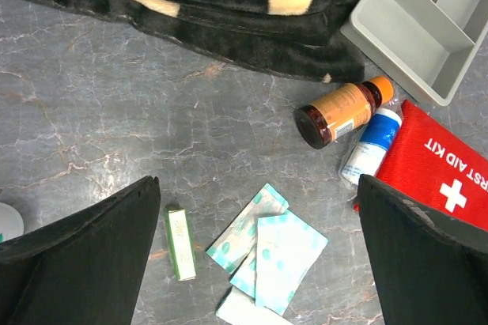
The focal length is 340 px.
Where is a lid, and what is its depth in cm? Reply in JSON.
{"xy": [385, 87], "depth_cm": 34.2}
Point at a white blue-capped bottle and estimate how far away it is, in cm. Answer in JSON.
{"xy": [361, 162], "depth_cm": 34.1}
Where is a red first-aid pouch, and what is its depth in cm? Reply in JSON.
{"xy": [434, 169], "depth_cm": 37.0}
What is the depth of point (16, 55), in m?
0.285
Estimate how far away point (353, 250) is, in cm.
36.1
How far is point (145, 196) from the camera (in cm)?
12.9
